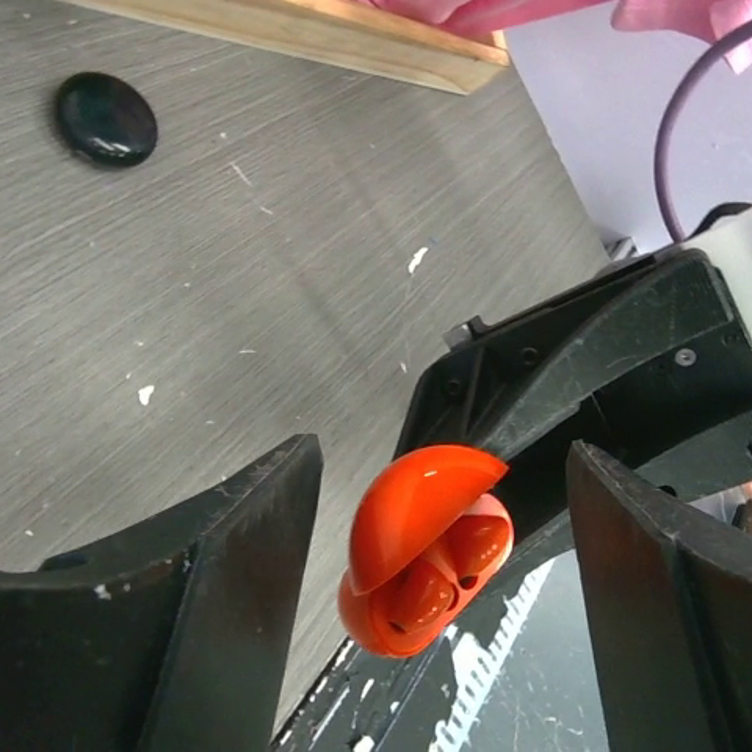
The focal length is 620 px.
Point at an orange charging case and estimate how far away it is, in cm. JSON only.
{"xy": [430, 539], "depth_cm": 12.9}
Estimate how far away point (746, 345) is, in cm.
18.2
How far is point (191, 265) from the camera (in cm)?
34.9
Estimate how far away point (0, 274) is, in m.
0.282
